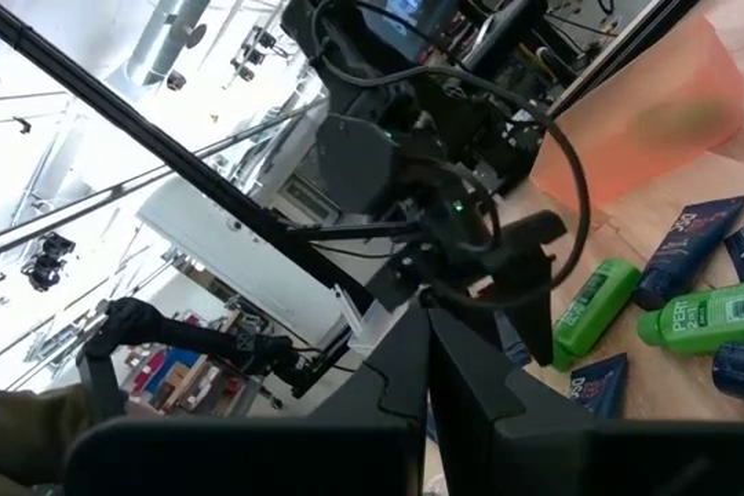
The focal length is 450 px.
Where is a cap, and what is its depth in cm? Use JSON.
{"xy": [735, 358], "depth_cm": 22.2}
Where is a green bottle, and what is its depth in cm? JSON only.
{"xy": [600, 301], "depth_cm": 33.9}
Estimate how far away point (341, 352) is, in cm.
92.1
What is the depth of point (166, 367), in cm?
381.5
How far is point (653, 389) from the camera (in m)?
0.279
